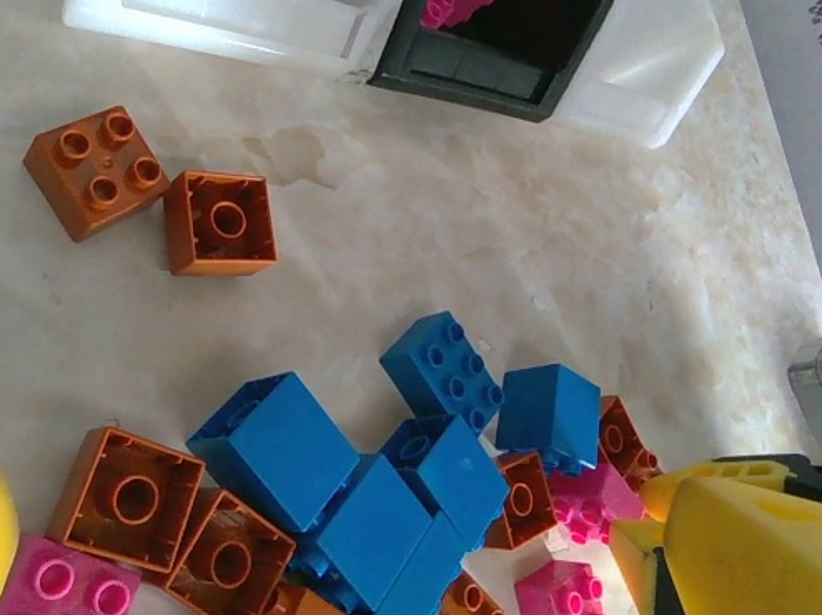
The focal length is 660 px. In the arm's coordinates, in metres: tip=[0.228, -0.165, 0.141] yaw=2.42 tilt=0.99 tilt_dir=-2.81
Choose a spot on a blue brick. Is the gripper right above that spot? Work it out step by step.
Blue brick: pixel (273, 447)
Spot straight below the gripper: (93, 508)
Offset right in the image: about 0.049 m
Offset up in the image: about 0.017 m
Image right, in the arm's axes = (cos(yaw), sin(yaw)) = (cos(2.42), sin(2.42)) = (-0.751, 0.661)
Image up, in the arm's axes = (-sin(yaw), cos(yaw)) = (-0.661, -0.751)
Move = offset right * image right + offset up * image up = 0.049 * (-0.751, 0.661) + 0.017 * (-0.661, -0.751) = (-0.048, 0.020) m
Target = tip + move = (0.228, -0.165) + (-0.048, 0.020) = (0.180, -0.145) m
Distance to move = sqrt((-0.048)^2 + 0.020^2) = 0.052 m
Lined up (within 0.02 m)? 0.052 >= 0.02, so no
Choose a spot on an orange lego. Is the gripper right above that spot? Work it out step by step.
Orange lego: pixel (92, 165)
Spot straight below the gripper: (93, 508)
Offset right in the image: about -0.014 m
Offset up in the image: about 0.099 m
Image right, in the arm's axes = (cos(yaw), sin(yaw)) = (cos(2.42), sin(2.42)) = (-0.751, 0.661)
Image up, in the arm's axes = (-sin(yaw), cos(yaw)) = (-0.661, -0.751)
Move = offset right * image right + offset up * image up = -0.014 * (-0.751, 0.661) + 0.099 * (-0.661, -0.751) = (-0.055, -0.084) m
Target = tip + move = (0.228, -0.165) + (-0.055, -0.084) = (0.173, -0.249) m
Distance to move = sqrt((-0.055)^2 + (-0.084)^2) = 0.100 m
Lined up (within 0.02 m)? 0.100 >= 0.02, so no
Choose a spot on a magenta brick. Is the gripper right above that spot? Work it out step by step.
Magenta brick: pixel (558, 597)
Spot straight below the gripper: (93, 508)
Offset right in the image: about 0.196 m
Offset up in the image: about -0.034 m
Image right, in the arm's axes = (cos(yaw), sin(yaw)) = (cos(2.42), sin(2.42)) = (-0.751, 0.661)
Image up, in the arm's axes = (-sin(yaw), cos(yaw)) = (-0.661, -0.751)
Move = offset right * image right + offset up * image up = 0.196 * (-0.751, 0.661) + (-0.034) * (-0.661, -0.751) = (-0.125, 0.155) m
Target = tip + move = (0.228, -0.165) + (-0.125, 0.155) = (0.103, -0.010) m
Distance to move = sqrt((-0.125)^2 + 0.155^2) = 0.199 m
Lined up (within 0.02 m)? 0.199 >= 0.02, so no
